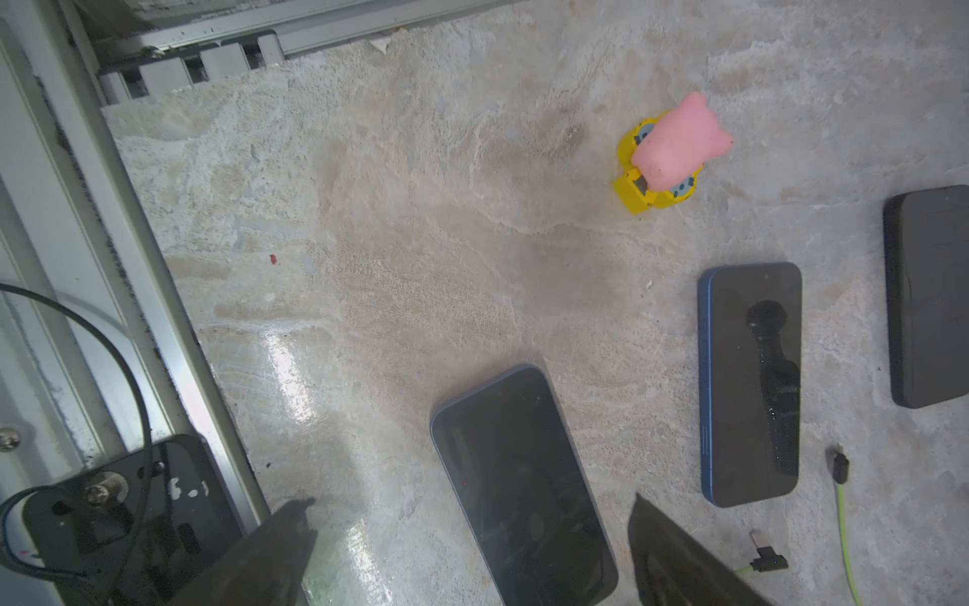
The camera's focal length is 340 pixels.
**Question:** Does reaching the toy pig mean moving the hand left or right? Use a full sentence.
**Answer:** To line up with the toy pig, the gripper must shift right.

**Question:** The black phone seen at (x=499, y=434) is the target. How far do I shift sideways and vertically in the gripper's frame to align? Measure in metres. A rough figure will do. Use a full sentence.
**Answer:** In the gripper's own frame, pointing the fingers straight at the black phone seen at (x=499, y=434) calls for a shift of 0.01 m to the right and 0.05 m down.

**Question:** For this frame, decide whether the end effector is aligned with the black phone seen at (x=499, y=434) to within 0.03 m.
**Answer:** No

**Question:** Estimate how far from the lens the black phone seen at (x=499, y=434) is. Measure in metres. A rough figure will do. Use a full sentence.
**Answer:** In camera coordinates, the black phone seen at (x=499, y=434) has a depth of 0.18 m.

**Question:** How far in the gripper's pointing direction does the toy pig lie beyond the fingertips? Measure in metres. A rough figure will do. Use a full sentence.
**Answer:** Only counting the approach direction, the toy pig is forward of the fingertip plane by 0.12 m.

